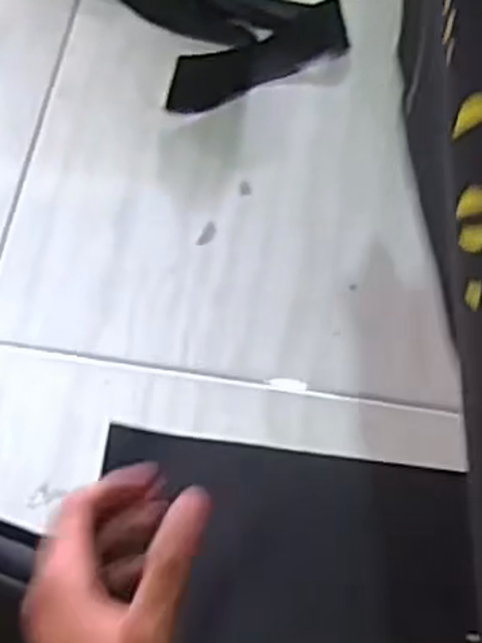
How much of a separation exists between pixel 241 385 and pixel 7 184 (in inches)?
10.20

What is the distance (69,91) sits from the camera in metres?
0.780

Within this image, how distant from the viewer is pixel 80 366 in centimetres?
67.1

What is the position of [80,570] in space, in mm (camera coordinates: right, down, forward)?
(-76, 118, 419)

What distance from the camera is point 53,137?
76.2 centimetres

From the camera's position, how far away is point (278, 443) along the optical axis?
24.81 inches

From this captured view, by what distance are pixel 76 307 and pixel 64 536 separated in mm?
294

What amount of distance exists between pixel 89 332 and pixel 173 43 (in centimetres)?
26.9

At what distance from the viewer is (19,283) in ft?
2.319

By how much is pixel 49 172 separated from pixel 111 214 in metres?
0.066

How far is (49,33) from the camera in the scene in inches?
31.49

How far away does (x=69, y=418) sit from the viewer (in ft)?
2.139

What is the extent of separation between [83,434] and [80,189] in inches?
8.33

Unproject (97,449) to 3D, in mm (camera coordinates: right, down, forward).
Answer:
(-102, 91, 638)

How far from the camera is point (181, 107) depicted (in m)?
0.769

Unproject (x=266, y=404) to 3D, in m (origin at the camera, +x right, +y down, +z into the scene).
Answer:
(0.018, 0.061, 0.658)

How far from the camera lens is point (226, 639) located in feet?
1.921

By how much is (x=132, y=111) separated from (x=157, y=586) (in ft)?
1.583

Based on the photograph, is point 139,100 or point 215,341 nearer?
point 215,341
